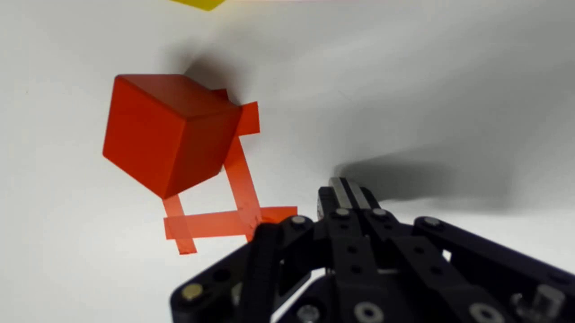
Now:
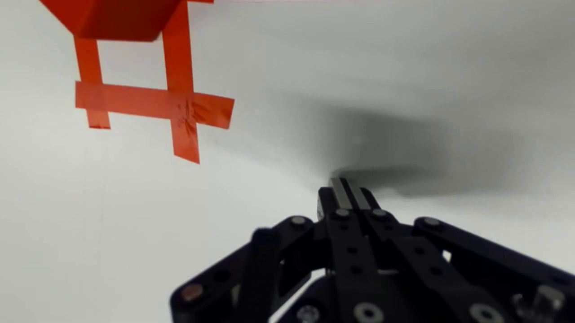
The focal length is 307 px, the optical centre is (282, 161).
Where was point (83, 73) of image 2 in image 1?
[168, 211]
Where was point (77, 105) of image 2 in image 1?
[167, 237]
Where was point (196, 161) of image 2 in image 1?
hidden
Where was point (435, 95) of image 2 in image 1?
[492, 161]
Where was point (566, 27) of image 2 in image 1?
out of view
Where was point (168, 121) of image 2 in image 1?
[243, 236]
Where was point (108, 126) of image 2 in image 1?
[195, 250]
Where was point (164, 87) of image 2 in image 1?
[234, 208]
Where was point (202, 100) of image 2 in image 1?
[268, 213]
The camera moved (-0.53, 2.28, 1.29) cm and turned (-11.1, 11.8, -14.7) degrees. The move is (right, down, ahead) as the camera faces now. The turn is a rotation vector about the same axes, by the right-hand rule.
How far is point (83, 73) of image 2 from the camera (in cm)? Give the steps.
Match in image 1: (168, 211)
Lens distortion: small
Without the rotation = (168, 211) rotated by (11.1, -11.8, 14.7) degrees = (88, 111)
Disparity in y = 111 − 73 = 38 px
Pixels from centre = 111 − 161 = -50 px
Depth = (focal length × move down − pixels from centre × move ahead) ÷ disparity = (307 × 2.28 − (-50) × 1.29) ÷ 38 = (699.96 − (-64.5)) ÷ 38 = 764.46 ÷ 38 = 20.1 cm
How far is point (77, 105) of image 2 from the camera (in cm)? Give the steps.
Match in image 1: (167, 237)
Lens distortion: small
Without the rotation = (167, 237) rotated by (11.1, -11.8, 14.7) degrees = (82, 139)
Disparity in y = 139 − 105 = 34 px
Pixels from centre = 139 − 161 = -22 px
Depth = (focal length × move down − pixels from centre × move ahead) ÷ disparity = (307 × 2.28 − (-22) × 1.29) ÷ 34 = (699.96 − (-28.38)) ÷ 34 = 728.34 ÷ 34 = 21.4 cm
